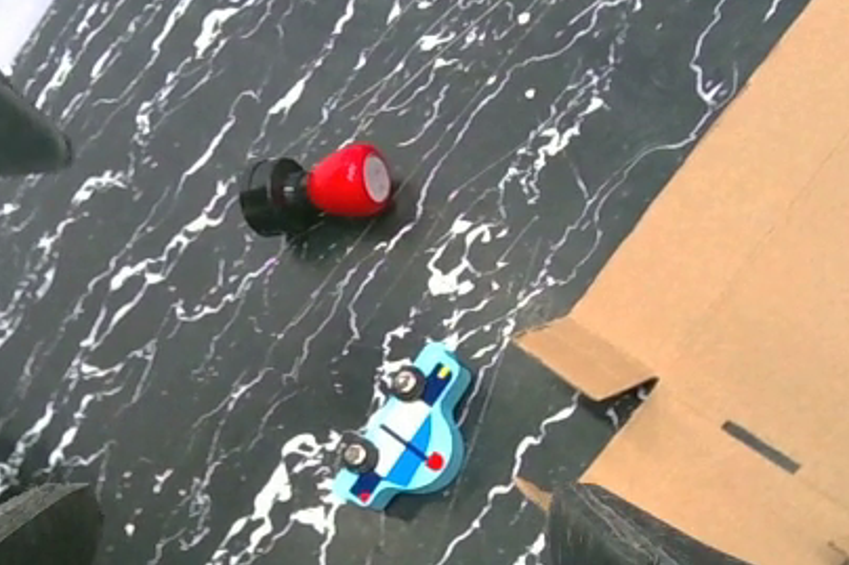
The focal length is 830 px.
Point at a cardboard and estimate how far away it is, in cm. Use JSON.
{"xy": [816, 295], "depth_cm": 29.8}
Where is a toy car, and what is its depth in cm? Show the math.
Pixel: (410, 444)
Endpoints: (362, 505), (465, 370)
Span in the image = √((465 − 362)² + (505 − 370)²) = 170 px
True span ≈ 7.4 cm
Distance = focal length × true span ÷ span in the image = 830 × 7.4 ÷ 170 = 36.1 cm
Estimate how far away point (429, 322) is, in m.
0.394
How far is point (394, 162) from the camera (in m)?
0.440
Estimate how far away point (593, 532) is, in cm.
11.9
